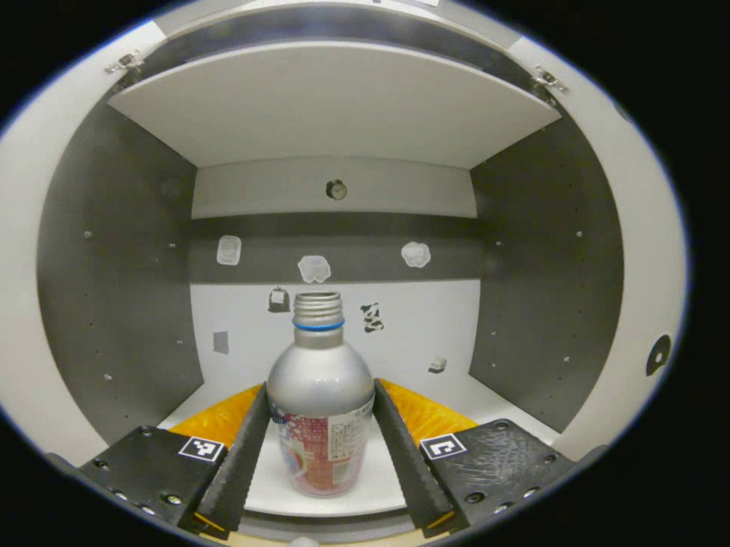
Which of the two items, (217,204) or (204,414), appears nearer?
(204,414)

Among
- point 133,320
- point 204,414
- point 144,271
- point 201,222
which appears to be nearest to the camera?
point 204,414

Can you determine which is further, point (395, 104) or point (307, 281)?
point (307, 281)

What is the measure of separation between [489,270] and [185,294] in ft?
1.556

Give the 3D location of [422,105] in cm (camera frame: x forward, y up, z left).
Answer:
(20.6, 21.3, -7.6)

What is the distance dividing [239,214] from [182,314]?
188mm

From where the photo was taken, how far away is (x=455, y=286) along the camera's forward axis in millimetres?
386

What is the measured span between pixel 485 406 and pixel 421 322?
192mm

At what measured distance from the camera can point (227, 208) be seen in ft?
0.994

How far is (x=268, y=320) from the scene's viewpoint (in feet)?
1.053

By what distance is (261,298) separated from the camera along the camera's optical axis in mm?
318

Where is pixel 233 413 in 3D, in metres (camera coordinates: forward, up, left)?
(0.089, -0.081, 0.062)

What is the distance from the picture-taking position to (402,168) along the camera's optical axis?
362 mm

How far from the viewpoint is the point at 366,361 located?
1.172ft

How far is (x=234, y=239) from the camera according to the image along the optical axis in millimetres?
306

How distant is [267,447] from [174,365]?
174 mm

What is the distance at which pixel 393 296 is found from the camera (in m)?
0.361
